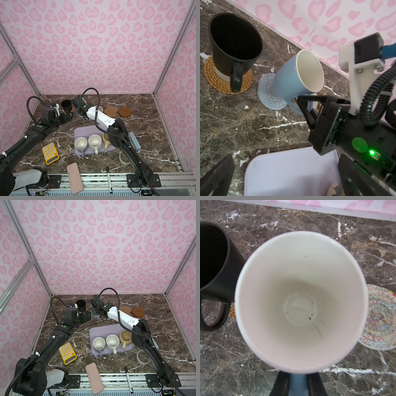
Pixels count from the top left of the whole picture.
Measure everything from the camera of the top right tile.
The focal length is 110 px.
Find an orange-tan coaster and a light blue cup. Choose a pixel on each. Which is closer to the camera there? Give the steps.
Orange-tan coaster: pixel (213, 81), depth ≈ 24.1 cm
Light blue cup: pixel (290, 78), depth ≈ 20.7 cm
Comparison: 20.7 < 24.1
Answer: light blue cup
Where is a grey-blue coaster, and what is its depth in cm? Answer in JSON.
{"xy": [267, 99], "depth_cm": 30.1}
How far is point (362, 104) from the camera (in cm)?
10.8
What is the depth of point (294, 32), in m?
0.45
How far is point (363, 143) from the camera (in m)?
0.12
